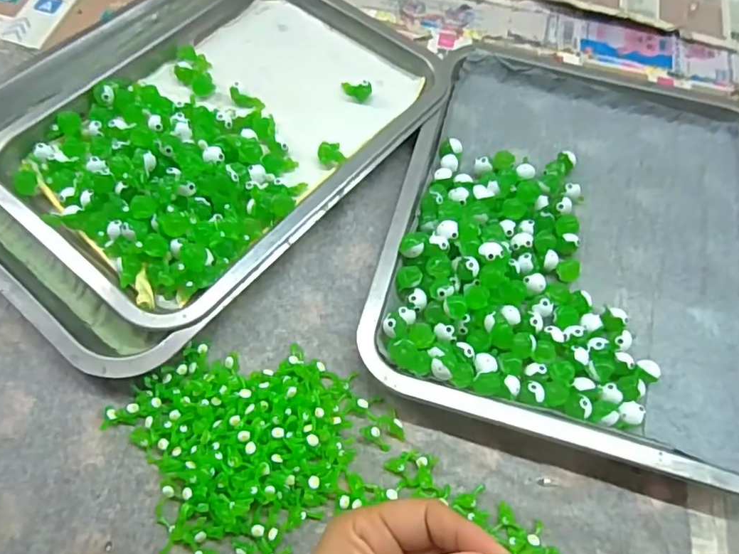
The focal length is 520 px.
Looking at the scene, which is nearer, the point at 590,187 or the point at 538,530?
the point at 538,530

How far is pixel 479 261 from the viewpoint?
34.3 cm

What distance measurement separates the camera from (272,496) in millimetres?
272

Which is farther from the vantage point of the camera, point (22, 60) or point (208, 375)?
point (22, 60)

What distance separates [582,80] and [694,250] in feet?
0.532

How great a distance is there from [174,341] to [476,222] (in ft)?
0.688

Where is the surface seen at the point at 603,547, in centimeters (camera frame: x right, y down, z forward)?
(12.9, 15.1, 28.6)

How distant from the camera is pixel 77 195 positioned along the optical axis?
351 millimetres

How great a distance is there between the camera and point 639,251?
1.264ft

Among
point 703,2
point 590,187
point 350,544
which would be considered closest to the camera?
point 350,544

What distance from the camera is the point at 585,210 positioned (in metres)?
0.398

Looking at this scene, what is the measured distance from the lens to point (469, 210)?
36.1 cm

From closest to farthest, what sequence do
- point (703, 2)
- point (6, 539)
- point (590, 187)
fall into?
point (6, 539), point (590, 187), point (703, 2)

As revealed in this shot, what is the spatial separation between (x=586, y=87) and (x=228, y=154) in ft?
0.962

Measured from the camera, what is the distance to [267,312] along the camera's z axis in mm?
337

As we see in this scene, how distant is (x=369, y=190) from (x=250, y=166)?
3.46 inches

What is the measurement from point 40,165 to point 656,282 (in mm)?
441

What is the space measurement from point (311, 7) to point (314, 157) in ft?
0.526

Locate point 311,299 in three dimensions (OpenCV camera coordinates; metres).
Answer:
(-0.040, 0.016, 0.347)

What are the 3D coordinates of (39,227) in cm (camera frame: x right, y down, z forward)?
(-21.6, -3.2, 33.1)

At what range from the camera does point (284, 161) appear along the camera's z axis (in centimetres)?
38.8

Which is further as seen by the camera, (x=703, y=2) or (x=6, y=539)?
(x=703, y=2)

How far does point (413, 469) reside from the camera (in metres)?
0.297
